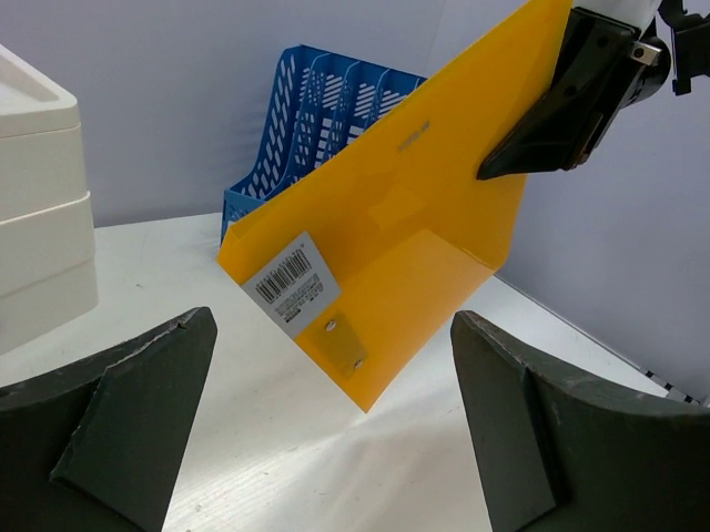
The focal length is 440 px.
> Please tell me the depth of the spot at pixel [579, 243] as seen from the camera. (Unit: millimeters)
About 784 millimeters
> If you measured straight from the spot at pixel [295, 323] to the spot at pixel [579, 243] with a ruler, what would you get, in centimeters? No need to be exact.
About 70 centimeters
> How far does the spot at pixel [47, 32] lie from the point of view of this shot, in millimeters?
About 535 millimeters
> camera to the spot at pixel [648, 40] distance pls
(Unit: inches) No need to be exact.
About 12 inches
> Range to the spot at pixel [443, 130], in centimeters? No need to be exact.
About 25 centimeters
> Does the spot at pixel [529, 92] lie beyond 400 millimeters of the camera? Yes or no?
No
